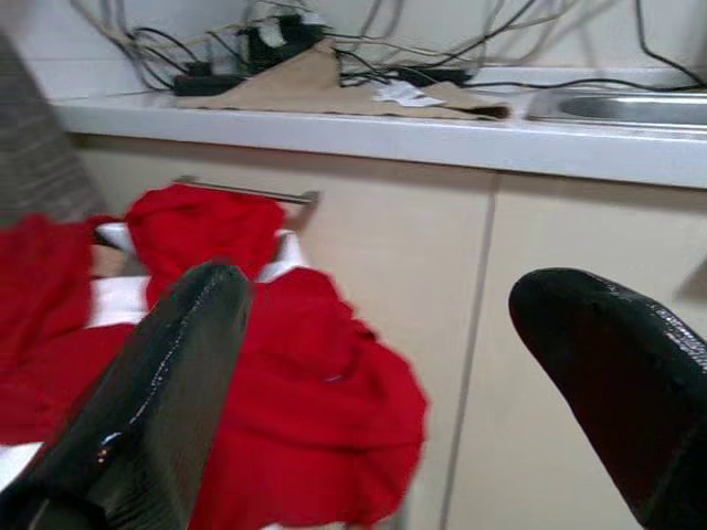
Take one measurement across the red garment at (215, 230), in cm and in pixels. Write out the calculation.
True size: about 12.6 cm
Opposite edges: (137, 252), (283, 213)
Size in pixels = sqrt((283 - 137)^2 + (252 - 213)^2) = 151 px
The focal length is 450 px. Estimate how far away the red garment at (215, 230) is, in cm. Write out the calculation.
Depth = focal length * true size / size in pixels = 450 * 12.6 / 151 = 37.5 cm
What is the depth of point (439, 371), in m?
0.514
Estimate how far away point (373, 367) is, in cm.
27.9
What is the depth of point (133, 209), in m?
0.406
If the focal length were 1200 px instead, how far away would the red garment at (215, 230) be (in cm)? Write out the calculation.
Depth = focal length * true size / size in pixels = 1200 * 12.6 / 151 = 100.1 cm
